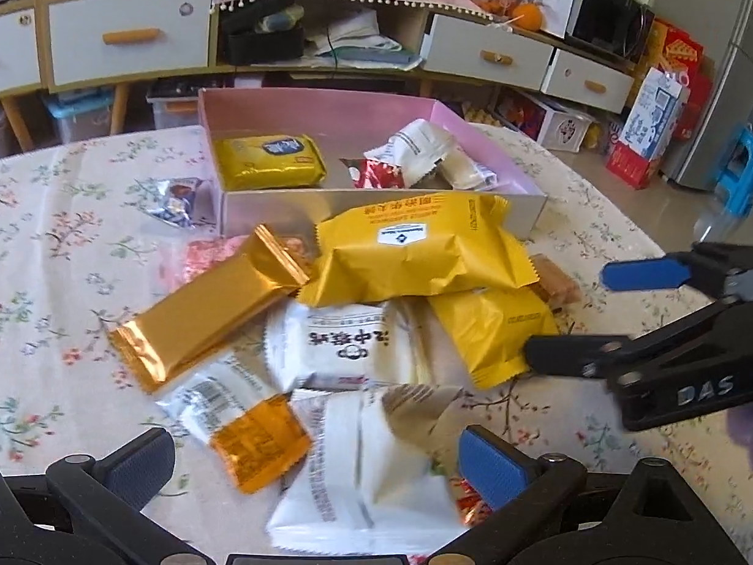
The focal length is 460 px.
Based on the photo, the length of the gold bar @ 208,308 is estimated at 10 centimeters.
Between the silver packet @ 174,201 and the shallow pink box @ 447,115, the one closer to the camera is the silver packet.
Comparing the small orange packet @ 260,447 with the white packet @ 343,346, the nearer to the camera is the small orange packet.
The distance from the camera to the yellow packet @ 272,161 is 33 centimeters.
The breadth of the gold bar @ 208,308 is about 3 centimeters.
